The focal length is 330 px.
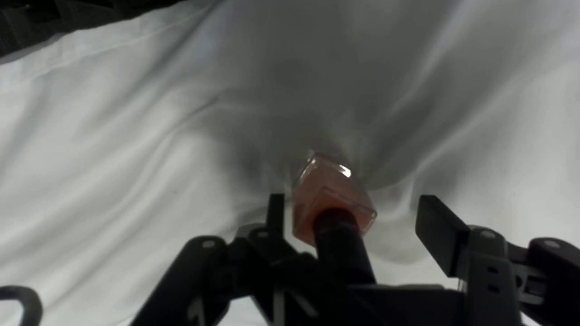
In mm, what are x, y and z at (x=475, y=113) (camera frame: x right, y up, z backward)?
(88, 25, -159)

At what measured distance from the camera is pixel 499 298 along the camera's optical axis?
0.082 meters

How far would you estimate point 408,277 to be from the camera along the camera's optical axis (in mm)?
199

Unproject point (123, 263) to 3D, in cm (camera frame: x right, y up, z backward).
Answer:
(-9.7, -5.7, -19.2)

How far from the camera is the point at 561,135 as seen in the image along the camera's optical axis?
164 millimetres

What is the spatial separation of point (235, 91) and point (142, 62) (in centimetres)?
4.2

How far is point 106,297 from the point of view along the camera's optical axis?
0.202 metres

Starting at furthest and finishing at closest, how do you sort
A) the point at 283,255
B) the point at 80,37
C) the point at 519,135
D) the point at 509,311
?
the point at 519,135, the point at 80,37, the point at 283,255, the point at 509,311

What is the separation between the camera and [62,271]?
0.635 ft

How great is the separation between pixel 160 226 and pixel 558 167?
21.2 centimetres

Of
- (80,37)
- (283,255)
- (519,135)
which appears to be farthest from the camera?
(519,135)

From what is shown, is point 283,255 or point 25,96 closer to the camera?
point 283,255

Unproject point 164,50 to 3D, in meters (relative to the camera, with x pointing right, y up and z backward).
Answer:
(-0.056, 0.051, -0.146)

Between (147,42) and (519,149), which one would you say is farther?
(519,149)

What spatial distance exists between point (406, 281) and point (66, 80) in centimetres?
20.9

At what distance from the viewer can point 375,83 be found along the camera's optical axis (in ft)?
0.502

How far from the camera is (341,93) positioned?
155 millimetres

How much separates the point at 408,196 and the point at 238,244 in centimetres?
9.9

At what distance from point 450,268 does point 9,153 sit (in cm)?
21.0

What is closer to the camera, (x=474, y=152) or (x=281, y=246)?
(x=281, y=246)

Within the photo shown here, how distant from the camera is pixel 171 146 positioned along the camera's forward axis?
16.4 centimetres

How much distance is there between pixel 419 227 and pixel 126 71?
157 millimetres

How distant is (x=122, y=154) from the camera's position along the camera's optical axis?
165 millimetres
